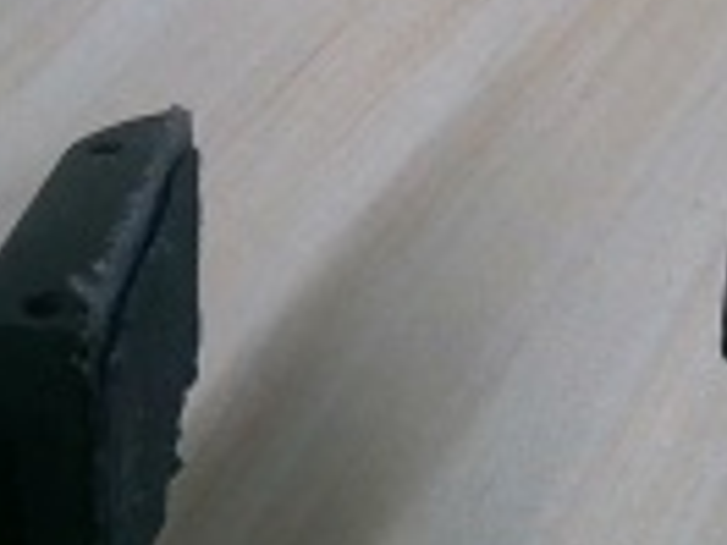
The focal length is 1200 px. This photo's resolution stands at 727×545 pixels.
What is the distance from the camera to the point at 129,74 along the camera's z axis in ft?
0.49

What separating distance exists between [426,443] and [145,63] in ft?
0.19

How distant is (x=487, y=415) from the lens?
14.7cm

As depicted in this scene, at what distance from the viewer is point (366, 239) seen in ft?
0.49

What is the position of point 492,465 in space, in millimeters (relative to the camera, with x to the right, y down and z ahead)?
(15, 22, 145)

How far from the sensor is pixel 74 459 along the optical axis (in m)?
0.07

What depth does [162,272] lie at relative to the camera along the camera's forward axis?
3.39 inches

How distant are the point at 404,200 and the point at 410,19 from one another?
0.03 meters

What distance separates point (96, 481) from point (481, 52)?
103 mm

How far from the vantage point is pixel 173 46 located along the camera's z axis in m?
0.15

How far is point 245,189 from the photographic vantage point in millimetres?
148

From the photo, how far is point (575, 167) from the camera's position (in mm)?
159

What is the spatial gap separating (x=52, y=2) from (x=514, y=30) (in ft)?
0.20

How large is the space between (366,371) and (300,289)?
0.01 meters

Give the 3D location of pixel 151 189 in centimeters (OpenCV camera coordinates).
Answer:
(-1.5, -0.6, 8.7)

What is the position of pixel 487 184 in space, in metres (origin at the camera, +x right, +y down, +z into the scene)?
(0.016, -0.012, 0.156)

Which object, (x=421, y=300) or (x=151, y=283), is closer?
(x=151, y=283)

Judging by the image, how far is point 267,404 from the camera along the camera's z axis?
0.463 ft

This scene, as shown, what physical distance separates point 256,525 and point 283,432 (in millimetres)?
11
